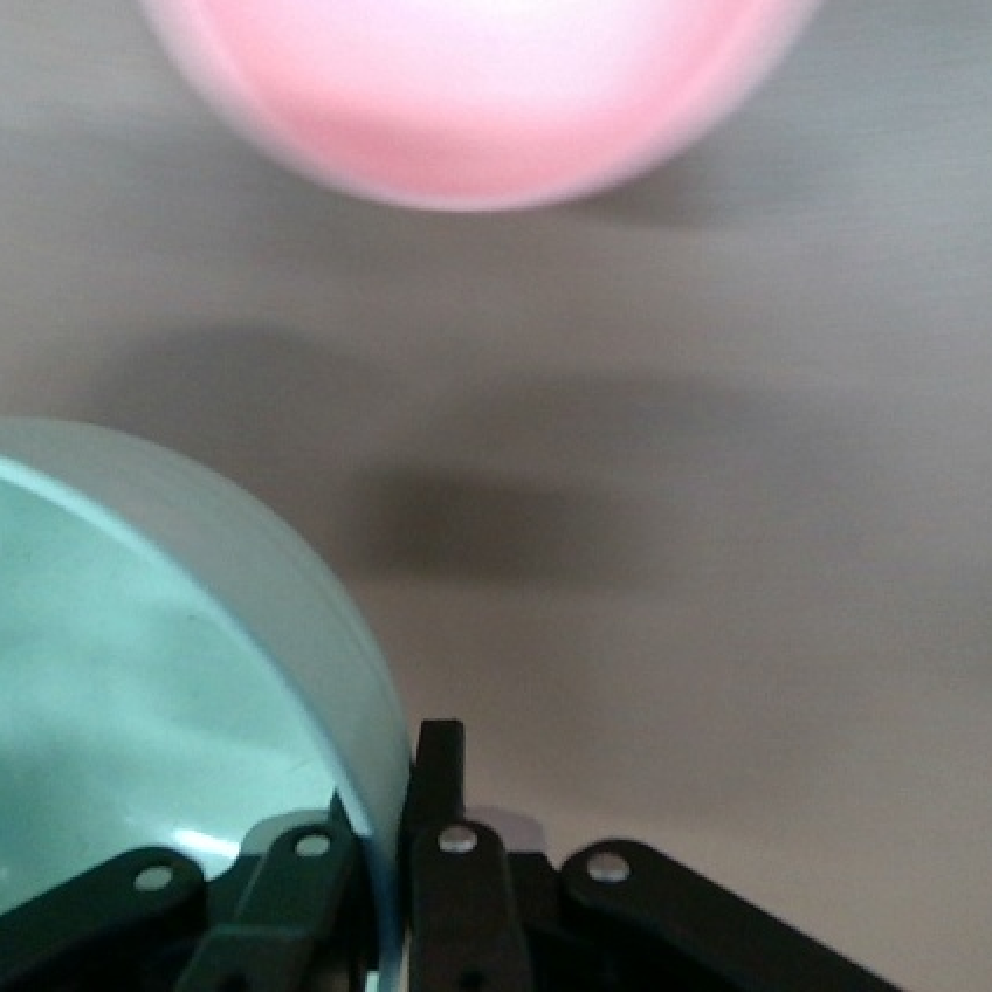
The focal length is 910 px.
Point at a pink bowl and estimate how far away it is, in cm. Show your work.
Pixel: (434, 38)
Endpoints: (162, 39), (791, 39)
Apparent size = 791 - 162 = 629 px
True size ~ 16.1 cm
Distance from the camera = focal length * true size / apparent size = 910 * 16.1 / 629 = 23.3 cm
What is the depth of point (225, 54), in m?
0.196
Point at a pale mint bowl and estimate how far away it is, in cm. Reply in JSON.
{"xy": [24, 651], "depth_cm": 19.4}
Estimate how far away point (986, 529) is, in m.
0.228
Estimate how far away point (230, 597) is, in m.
0.120
